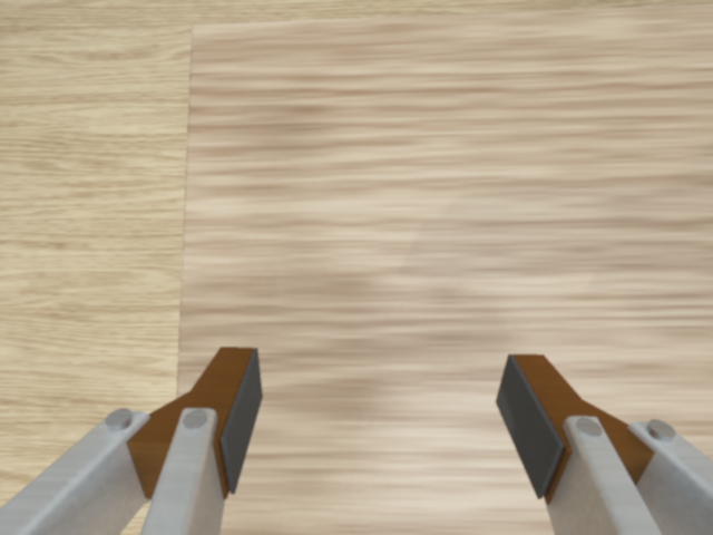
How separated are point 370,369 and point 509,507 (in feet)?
0.249

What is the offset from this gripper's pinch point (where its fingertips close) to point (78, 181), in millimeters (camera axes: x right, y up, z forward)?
(-623, 222, 729)

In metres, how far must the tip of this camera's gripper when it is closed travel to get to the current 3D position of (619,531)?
0.058

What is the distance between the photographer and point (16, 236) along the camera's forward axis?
2.712 feet

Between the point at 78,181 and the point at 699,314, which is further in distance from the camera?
the point at 78,181

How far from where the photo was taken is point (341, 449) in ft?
0.502

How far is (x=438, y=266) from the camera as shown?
159 mm

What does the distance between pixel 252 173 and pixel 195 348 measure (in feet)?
0.261

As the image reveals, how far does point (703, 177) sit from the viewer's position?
0.519 feet

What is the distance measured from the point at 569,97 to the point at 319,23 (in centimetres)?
11.7

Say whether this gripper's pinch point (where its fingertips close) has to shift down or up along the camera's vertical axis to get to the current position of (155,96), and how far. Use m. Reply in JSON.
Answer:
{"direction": "up", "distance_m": 0.415}

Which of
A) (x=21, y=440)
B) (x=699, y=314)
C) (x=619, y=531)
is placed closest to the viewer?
(x=619, y=531)

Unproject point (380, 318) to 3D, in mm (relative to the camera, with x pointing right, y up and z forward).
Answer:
(10, -21, 158)

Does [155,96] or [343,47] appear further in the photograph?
[155,96]

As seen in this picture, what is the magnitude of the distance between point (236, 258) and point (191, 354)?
0.148 ft

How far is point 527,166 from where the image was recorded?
0.531ft

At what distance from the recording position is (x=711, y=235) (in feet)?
0.510

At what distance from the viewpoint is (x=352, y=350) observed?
0.515ft

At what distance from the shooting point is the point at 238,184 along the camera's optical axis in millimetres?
167

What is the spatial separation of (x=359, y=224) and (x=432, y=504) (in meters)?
0.117

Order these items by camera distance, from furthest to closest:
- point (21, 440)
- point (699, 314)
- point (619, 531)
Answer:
point (21, 440), point (699, 314), point (619, 531)

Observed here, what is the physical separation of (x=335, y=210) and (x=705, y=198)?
0.509 ft

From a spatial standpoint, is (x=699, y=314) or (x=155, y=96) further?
(x=155, y=96)

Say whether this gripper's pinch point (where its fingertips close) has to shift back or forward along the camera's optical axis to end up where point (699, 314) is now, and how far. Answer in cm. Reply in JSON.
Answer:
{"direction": "forward", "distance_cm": 4.8}

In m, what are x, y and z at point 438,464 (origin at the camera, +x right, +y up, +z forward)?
(0.033, -0.079, 0.151)

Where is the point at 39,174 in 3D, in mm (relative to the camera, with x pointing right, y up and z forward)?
(-707, 208, 839)

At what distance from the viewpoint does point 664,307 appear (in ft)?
0.503
